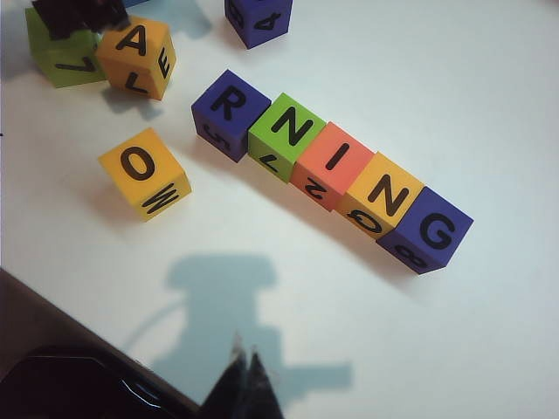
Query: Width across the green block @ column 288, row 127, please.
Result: 45 mm
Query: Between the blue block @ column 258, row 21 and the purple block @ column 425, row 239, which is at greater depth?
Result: the blue block
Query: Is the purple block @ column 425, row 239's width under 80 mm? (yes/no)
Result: yes
